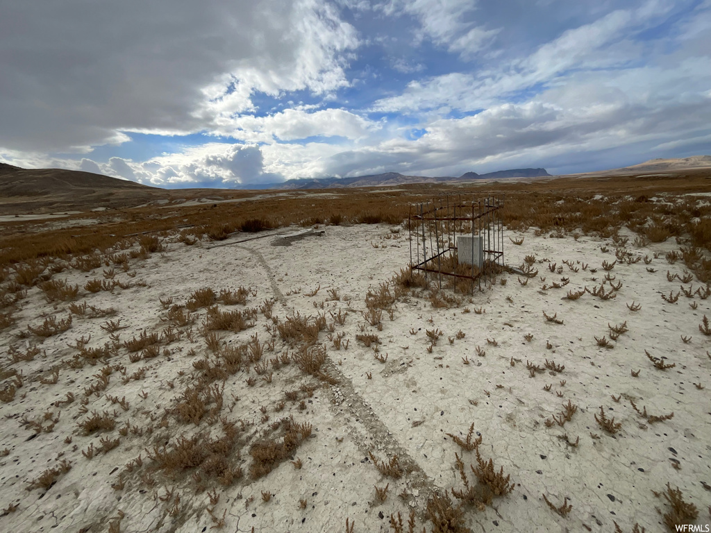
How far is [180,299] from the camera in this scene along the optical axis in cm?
848

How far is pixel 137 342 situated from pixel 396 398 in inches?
223

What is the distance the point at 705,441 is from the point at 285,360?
579cm

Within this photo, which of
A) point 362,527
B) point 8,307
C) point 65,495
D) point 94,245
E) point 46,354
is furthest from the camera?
point 94,245

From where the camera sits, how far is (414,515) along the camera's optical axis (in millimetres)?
2736

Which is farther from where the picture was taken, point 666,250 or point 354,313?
point 666,250

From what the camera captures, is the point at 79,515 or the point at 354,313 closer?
the point at 79,515

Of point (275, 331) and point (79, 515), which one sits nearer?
point (79, 515)

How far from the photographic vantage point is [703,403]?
11.9 ft

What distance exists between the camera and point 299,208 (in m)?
27.9

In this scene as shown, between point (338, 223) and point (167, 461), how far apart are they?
16.0m

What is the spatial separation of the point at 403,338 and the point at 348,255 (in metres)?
6.40

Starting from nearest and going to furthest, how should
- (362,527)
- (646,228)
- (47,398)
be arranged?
(362,527) → (47,398) → (646,228)

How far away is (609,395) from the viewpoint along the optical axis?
12.7 feet

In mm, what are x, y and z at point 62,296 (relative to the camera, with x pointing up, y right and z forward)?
(-966, -9359, 8672)

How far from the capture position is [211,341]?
18.7 feet

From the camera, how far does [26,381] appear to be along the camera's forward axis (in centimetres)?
527

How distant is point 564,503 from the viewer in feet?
8.80

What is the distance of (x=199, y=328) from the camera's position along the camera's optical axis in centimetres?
655

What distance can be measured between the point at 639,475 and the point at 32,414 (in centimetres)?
849

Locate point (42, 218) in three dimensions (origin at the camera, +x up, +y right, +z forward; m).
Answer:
(6.60, -43.50, 37.62)

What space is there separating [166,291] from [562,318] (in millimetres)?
11323

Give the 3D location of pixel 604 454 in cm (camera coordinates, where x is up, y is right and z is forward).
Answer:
(-217, 287, 313)
